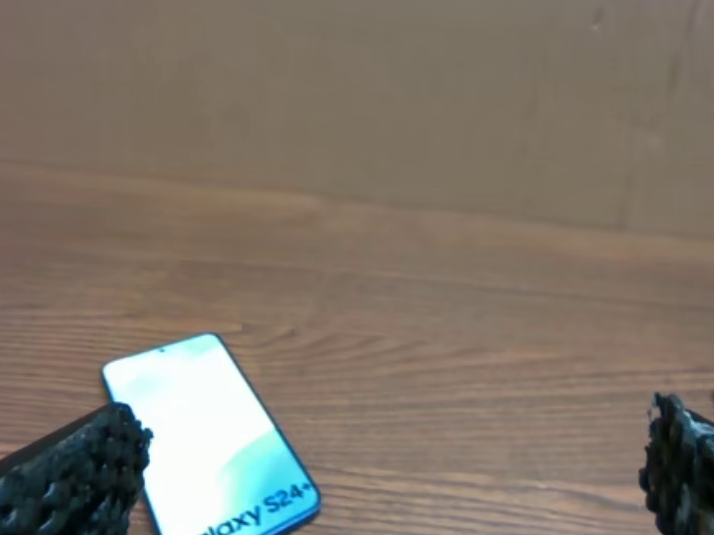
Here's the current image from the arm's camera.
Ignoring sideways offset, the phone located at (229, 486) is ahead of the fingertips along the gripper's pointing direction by 11.7cm.
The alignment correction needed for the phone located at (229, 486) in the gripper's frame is 8.7cm left and 15.8cm down.
